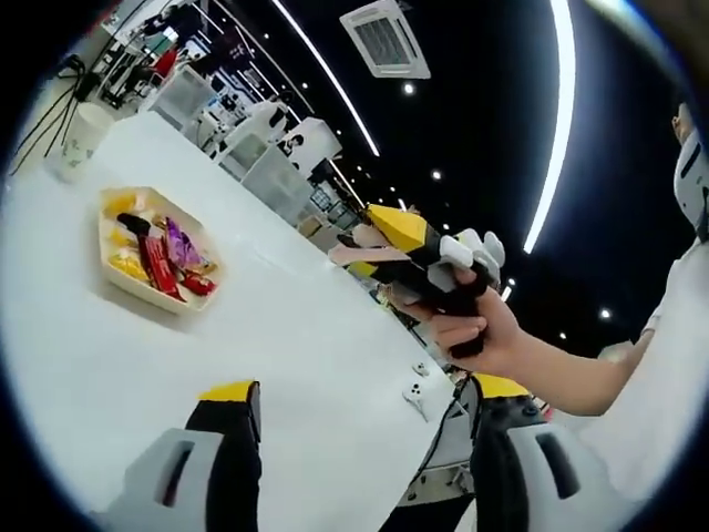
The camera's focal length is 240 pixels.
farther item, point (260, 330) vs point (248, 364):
Point (260, 330)
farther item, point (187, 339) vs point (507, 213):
Point (507, 213)
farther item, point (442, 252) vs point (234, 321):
Point (234, 321)
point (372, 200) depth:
562.4 centimetres
